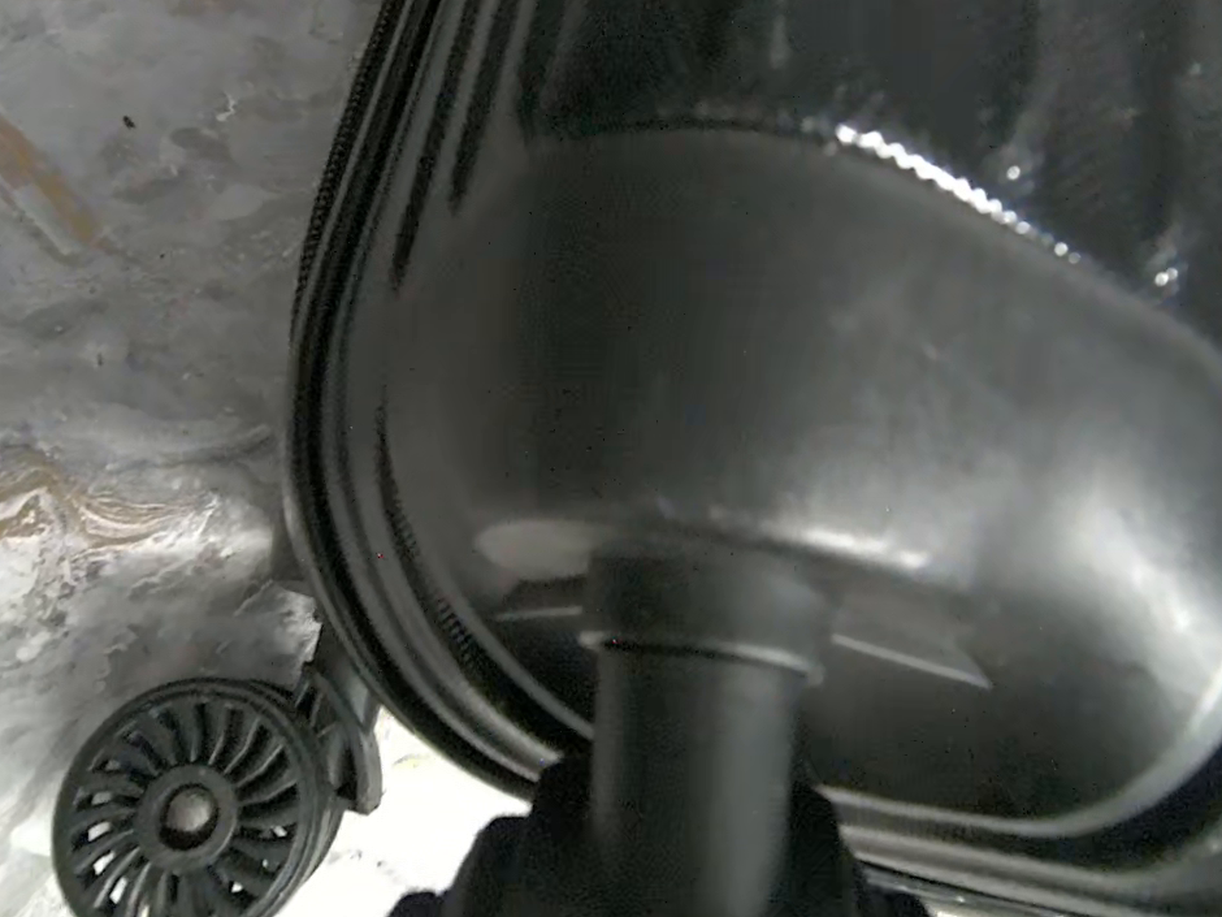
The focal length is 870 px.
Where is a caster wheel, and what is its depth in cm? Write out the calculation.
Pixel: (195, 814)
Edge pixels: (100, 728), (279, 907)
Size in pixels = sqrt((279 - 100)^2 + (907 - 728)^2) = 253 px
True size: about 5.6 cm
Distance = focal length * true size / size in pixels = 870 * 5.6 / 253 = 19.3 cm
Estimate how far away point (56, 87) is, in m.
0.229
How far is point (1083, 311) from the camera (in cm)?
7.6
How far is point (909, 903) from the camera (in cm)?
8.7
